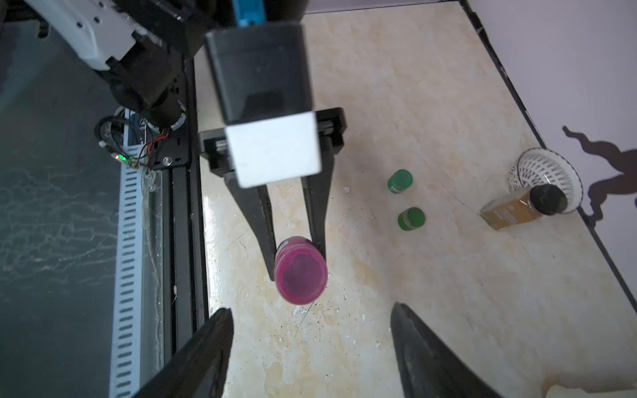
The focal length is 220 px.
How far apart are the fingertips and the green jar at (401, 180)?
=> 13.7 inches
How far must you still advance to be level with the magenta paint jar at (299, 261)?
=> 1.7 inches
Is the closest approach of the TCP's axis to the magenta paint jar at (299, 261) within 0.9 inches? (yes/no)
=> yes
Estimate how far from the lens the lid at (549, 202) is.
=> 12.7 inches
I need to line up with the lid at (549, 202). How far sideways?
=> right by 13.5 inches
